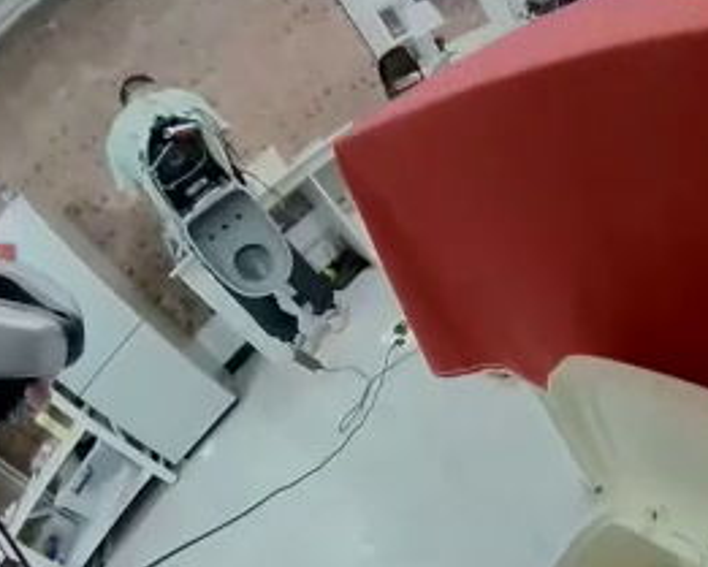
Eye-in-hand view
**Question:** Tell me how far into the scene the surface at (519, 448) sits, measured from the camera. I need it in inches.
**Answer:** 36.3 inches

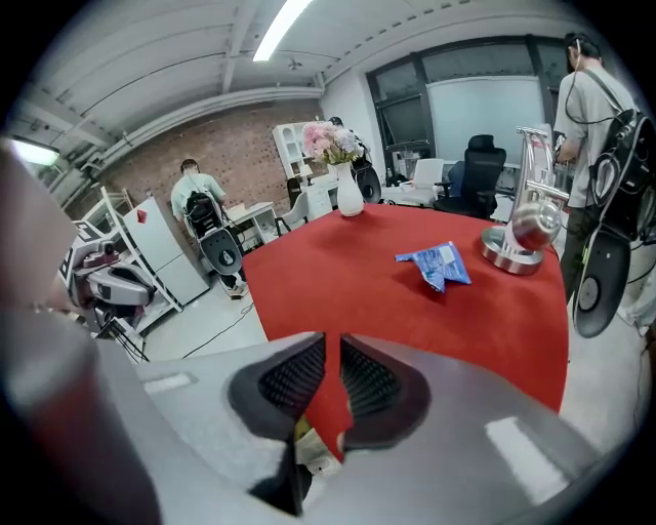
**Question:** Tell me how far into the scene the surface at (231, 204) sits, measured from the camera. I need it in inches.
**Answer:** 90.9 inches

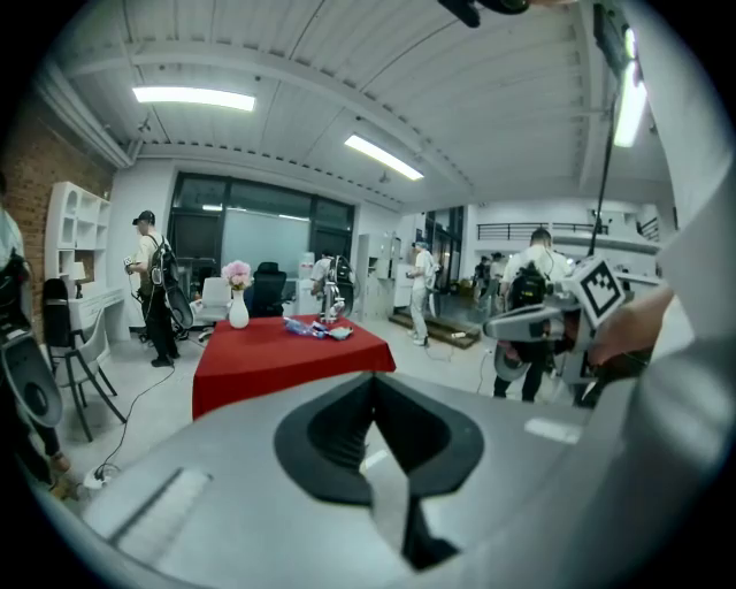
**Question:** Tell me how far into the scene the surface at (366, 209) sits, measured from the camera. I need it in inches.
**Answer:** 153.6 inches

